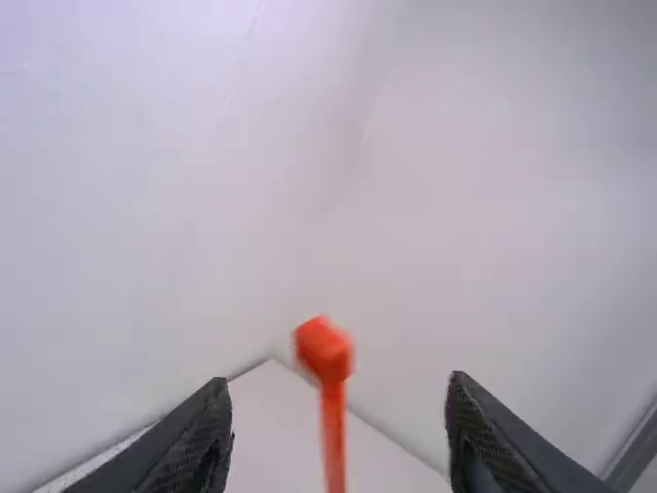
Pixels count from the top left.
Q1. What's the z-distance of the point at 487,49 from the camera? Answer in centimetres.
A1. About 84.6cm.

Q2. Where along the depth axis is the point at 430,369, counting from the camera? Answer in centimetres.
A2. About 93.9cm.

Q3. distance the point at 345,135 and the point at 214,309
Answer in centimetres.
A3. About 48.2cm.

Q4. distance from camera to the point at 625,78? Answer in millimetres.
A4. About 751mm.

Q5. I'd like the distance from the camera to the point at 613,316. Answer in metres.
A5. About 0.785m.

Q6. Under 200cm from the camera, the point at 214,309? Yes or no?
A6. Yes.

